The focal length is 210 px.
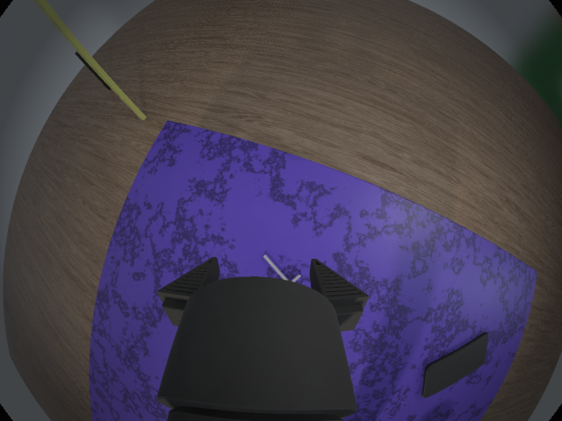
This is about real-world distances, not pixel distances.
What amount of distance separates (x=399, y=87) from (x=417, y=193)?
2.977 feet

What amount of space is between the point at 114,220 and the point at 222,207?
56.72 inches

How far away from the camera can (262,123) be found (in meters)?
1.271

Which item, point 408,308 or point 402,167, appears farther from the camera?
point 402,167

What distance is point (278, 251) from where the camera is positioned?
250 millimetres

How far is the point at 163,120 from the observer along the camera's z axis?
133.4 centimetres

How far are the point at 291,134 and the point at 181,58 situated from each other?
1448 millimetres

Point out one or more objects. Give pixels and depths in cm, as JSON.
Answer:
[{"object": "hex key", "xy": [278, 271], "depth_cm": 24.1}, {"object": "phone", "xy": [454, 366], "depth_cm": 18.6}]

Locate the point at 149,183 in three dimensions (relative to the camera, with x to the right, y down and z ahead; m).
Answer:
(-0.200, -0.041, 0.279)

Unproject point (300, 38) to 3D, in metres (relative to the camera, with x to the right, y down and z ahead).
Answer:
(0.180, -1.570, 1.479)

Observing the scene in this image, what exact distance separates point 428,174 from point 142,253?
1.502m

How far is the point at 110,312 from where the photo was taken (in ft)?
0.780

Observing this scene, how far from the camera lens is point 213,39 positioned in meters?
1.549

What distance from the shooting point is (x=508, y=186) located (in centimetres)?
109.6

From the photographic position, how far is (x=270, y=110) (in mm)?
1293

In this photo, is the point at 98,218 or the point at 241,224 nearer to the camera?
the point at 241,224

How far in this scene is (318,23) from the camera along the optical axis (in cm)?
154.5

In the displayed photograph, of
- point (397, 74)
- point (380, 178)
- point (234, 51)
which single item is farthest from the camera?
point (234, 51)
